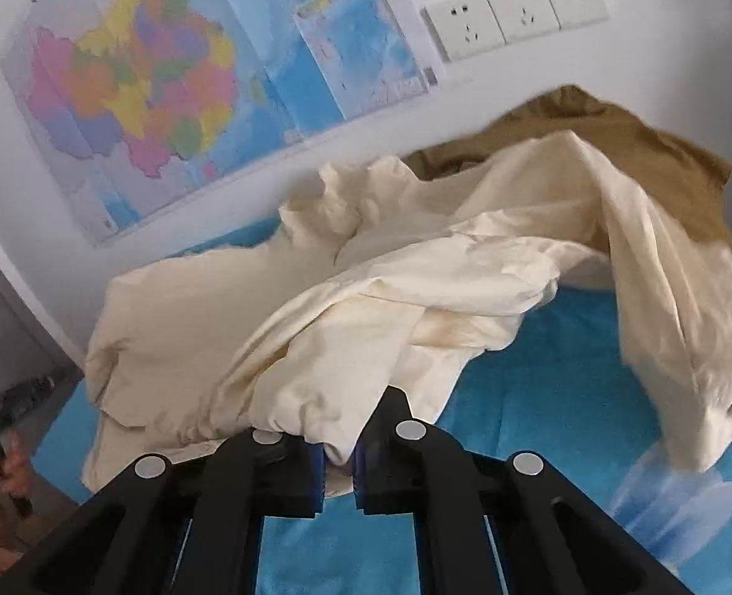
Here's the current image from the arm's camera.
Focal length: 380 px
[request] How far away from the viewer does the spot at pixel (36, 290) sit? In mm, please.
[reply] 1193 millimetres
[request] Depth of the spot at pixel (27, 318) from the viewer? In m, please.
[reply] 1.097 metres
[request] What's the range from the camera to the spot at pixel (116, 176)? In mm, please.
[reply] 716 millimetres
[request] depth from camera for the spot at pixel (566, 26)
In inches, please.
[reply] 14.1 inches
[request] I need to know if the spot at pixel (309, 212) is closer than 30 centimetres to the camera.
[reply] No
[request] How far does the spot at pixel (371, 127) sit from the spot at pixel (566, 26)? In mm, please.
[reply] 334 millimetres
